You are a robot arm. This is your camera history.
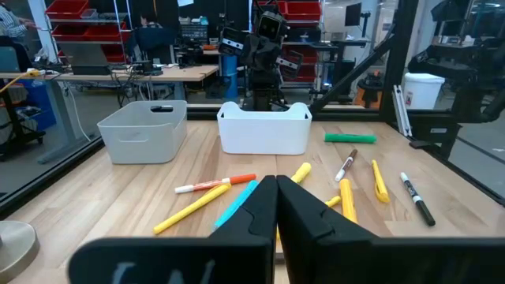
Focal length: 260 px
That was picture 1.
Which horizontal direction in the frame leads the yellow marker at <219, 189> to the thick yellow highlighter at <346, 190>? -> right
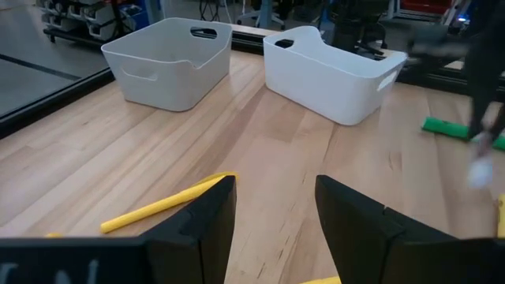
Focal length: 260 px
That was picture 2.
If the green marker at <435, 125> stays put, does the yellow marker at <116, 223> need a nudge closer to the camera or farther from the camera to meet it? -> farther
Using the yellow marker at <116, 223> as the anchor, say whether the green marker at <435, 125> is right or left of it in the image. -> right
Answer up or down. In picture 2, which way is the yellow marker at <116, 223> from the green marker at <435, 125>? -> down
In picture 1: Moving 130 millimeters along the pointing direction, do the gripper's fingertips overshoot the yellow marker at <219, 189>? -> No.
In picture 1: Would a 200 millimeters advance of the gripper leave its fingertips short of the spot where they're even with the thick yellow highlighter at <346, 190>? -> Yes.
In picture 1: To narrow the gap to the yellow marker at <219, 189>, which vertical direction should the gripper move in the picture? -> down
